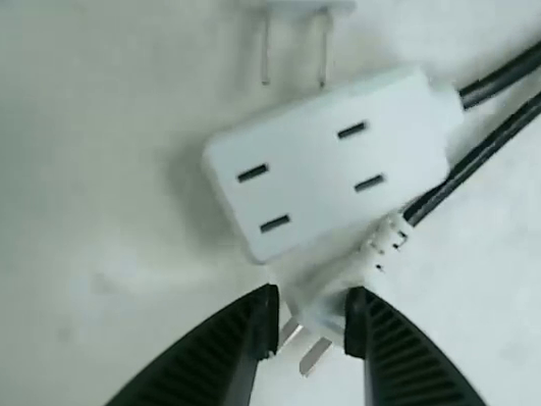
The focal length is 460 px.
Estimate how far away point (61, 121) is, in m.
0.111
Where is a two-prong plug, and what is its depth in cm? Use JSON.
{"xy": [323, 294], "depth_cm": 12.9}
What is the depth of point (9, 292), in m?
0.131
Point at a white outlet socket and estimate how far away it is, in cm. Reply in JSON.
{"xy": [321, 162], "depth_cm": 9.4}
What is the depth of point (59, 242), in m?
0.124
